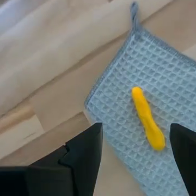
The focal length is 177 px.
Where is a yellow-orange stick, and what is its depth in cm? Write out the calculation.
Pixel: (147, 118)
Edges: (132, 88), (162, 150)
Size in pixels = sqrt((162 - 132)^2 + (150 - 88)^2) = 69 px
Real size: about 8.4 cm
Distance = focal length * real size / size in pixels = 177 * 8.4 / 69 = 21.5 cm
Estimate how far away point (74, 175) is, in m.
0.060
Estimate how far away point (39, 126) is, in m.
0.256
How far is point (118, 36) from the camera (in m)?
0.243
